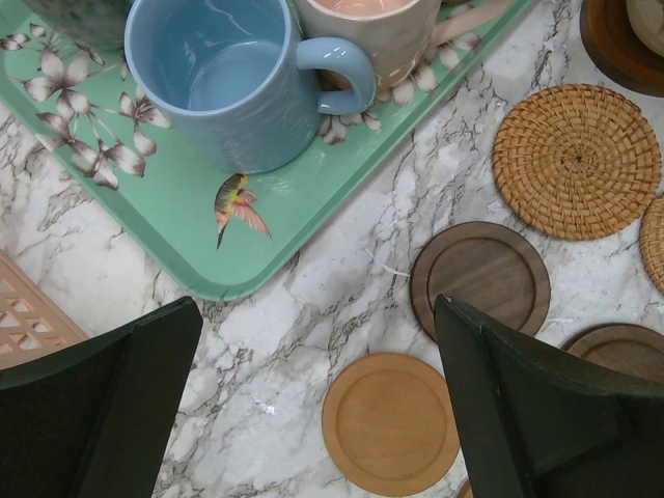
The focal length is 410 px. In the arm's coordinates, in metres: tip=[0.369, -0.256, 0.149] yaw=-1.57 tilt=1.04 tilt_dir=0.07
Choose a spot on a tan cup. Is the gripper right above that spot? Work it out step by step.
Tan cup: at (395, 38)
Going straight down, the gripper lands at: (345, 312)
Error right in the image ~ 0.035 m
Error up in the image ~ 0.144 m
Image right, in the arm's axes = (cos(yaw), sin(yaw)) = (cos(-1.57), sin(-1.57)) = (0.001, -1.000)
Image up, in the arm's axes = (-sin(yaw), cos(yaw)) = (1.000, 0.001)
Move = error right * image right + error up * image up = 0.035 * (0.001, -1.000) + 0.144 * (1.000, 0.001) = (0.144, -0.035) m
Target = tip + move = (0.369, -0.256) + (0.144, -0.035) = (0.513, -0.291) m
Length of the move = sqrt(0.144**2 + (-0.035)**2) = 0.148 m
Lined up (within 0.02 m)? 0.148 >= 0.02, so no
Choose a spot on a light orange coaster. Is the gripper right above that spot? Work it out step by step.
Light orange coaster: at (390, 436)
Going straight down, the gripper lands at: (345, 312)
Error right in the image ~ 0.029 m
Error up in the image ~ -0.080 m
Image right, in the arm's axes = (cos(yaw), sin(yaw)) = (cos(-1.57), sin(-1.57)) = (0.001, -1.000)
Image up, in the arm's axes = (-sin(yaw), cos(yaw)) = (1.000, 0.001)
Move = error right * image right + error up * image up = 0.029 * (0.001, -1.000) + (-0.080) * (1.000, 0.001) = (-0.080, -0.029) m
Target = tip + move = (0.369, -0.256) + (-0.080, -0.029) = (0.289, -0.285) m
Length of the move = sqrt((-0.080)**2 + (-0.029)**2) = 0.085 m
Lined up (within 0.02 m)? 0.085 >= 0.02, so no
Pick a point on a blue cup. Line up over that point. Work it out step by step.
Blue cup: at (226, 66)
Going straight down, the gripper lands at: (345, 312)
Error right in the image ~ -0.082 m
Error up in the image ~ 0.173 m
Image right, in the arm's axes = (cos(yaw), sin(yaw)) = (cos(-1.57), sin(-1.57)) = (0.001, -1.000)
Image up, in the arm's axes = (-sin(yaw), cos(yaw)) = (1.000, 0.001)
Move = error right * image right + error up * image up = -0.082 * (0.001, -1.000) + 0.173 * (1.000, 0.001) = (0.173, 0.082) m
Target = tip + move = (0.369, -0.256) + (0.173, 0.082) = (0.542, -0.174) m
Length of the move = sqrt(0.173**2 + 0.082**2) = 0.191 m
Lined up already (within 0.02 m)? 0.191 >= 0.02, so no
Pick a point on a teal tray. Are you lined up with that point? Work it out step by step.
Teal tray: at (73, 92)
Going straight down, the gripper lands at: (345, 312)
Error right in the image ~ -0.210 m
Error up in the image ~ 0.168 m
Image right, in the arm's axes = (cos(yaw), sin(yaw)) = (cos(-1.57), sin(-1.57)) = (0.001, -1.000)
Image up, in the arm's axes = (-sin(yaw), cos(yaw)) = (1.000, 0.001)
Move = error right * image right + error up * image up = -0.210 * (0.001, -1.000) + 0.168 * (1.000, 0.001) = (0.168, 0.210) m
Target = tip + move = (0.369, -0.256) + (0.168, 0.210) = (0.537, -0.046) m
Length of the move = sqrt(0.168**2 + 0.210**2) = 0.269 m
Lined up (within 0.02 m)? 0.269 >= 0.02, so no
